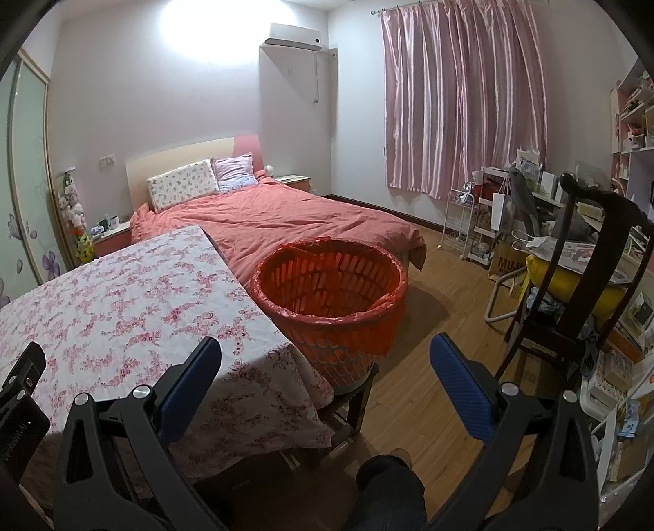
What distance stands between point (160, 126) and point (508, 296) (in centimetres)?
340.7

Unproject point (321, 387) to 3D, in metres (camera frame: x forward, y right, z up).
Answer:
(0.346, -0.009, -0.180)

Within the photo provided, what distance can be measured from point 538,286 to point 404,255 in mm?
839

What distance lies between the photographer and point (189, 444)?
23.7 centimetres

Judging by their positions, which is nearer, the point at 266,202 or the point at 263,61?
the point at 266,202

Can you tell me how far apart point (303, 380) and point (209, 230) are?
132.4cm

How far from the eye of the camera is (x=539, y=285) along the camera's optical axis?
733 millimetres

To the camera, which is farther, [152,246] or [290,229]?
[290,229]

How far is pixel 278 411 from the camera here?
0.307 meters

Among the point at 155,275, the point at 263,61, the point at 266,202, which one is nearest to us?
the point at 155,275

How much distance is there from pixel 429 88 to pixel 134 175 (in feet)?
9.873

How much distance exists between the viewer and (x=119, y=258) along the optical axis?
51.3 cm

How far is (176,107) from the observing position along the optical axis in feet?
6.028

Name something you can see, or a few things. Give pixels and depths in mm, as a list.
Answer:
- red bag liner (331, 286): 609 mm

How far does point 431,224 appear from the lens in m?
2.616

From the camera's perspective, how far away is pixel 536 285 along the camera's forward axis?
75.5cm

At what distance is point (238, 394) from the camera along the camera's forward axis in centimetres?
26.3

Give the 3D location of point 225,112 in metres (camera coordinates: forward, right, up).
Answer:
(2.212, -1.105, 1.662)
